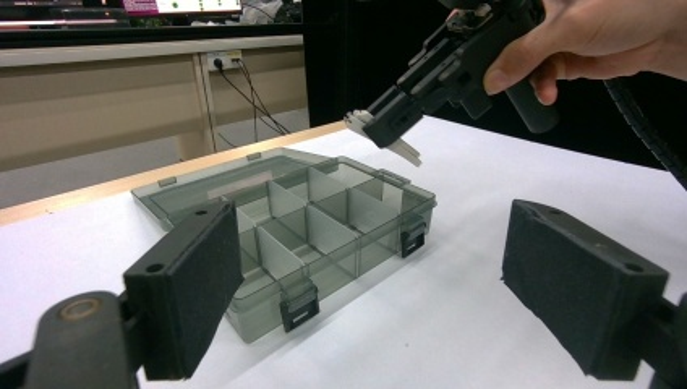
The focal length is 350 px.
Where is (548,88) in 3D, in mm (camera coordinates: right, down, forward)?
(133, -69, 226)

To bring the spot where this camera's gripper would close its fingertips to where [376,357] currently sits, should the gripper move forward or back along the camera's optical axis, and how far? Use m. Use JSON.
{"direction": "forward", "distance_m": 0.102}

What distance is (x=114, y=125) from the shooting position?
134.8 centimetres

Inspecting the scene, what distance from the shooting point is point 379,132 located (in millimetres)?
254

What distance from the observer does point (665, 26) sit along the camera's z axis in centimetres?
19.9

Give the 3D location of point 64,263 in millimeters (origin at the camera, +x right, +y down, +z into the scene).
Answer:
(-235, 58, 293)

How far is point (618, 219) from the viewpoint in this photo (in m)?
0.359

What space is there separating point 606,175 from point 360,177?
13.43 inches

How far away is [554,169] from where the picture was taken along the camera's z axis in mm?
477

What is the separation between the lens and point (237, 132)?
155.6 cm

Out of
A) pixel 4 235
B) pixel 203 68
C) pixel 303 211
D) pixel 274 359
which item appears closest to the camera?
pixel 274 359

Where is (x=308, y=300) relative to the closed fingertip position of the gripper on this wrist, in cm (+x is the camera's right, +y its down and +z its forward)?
(-3.2, 6.1, 11.4)

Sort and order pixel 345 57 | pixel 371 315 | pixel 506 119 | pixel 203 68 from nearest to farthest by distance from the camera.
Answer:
pixel 371 315
pixel 506 119
pixel 345 57
pixel 203 68

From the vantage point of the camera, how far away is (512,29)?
214mm

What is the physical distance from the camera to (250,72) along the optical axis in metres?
1.489

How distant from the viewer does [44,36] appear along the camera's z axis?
3.615 feet

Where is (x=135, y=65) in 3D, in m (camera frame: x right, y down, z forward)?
(-0.767, -0.475, 1.285)

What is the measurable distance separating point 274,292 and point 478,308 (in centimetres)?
14.5

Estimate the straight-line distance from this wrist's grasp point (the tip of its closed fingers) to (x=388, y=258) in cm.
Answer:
19.0

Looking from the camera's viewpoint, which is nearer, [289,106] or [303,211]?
[303,211]

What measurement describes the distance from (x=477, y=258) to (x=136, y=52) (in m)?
1.361

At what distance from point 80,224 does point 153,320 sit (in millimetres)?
363

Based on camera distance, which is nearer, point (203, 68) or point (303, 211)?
point (303, 211)

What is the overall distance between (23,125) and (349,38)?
1.175 metres

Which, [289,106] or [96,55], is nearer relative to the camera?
[96,55]

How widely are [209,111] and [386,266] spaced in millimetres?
1364

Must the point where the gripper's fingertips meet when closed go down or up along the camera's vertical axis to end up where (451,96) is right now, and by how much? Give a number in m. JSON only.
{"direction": "up", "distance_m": 0.073}
